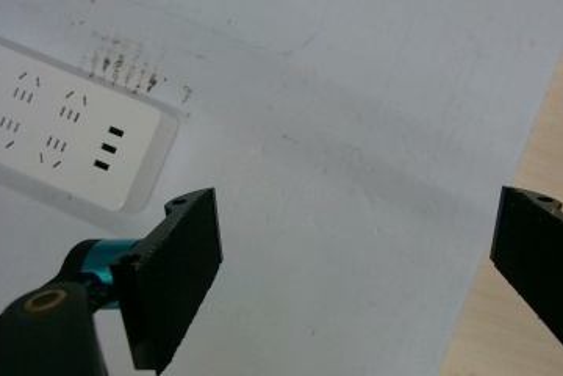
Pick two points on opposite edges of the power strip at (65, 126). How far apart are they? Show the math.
Real size ~ 8.5 cm
Edge pixels: (43, 180), (85, 79)
Size in the image = sqrt((85 - 43)**2 + (180 - 79)**2) = 109 px
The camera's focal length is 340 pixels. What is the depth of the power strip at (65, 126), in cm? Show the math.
Depth = focal length * real size / size in the image = 340 * 8.5 / 109 = 26.5 cm
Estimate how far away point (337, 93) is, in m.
0.28
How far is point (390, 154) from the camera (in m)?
0.28
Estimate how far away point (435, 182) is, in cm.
27.3
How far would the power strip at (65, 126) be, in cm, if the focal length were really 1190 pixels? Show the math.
Depth = focal length * real size / size in the image = 1190 * 8.5 / 109 = 92.8 cm
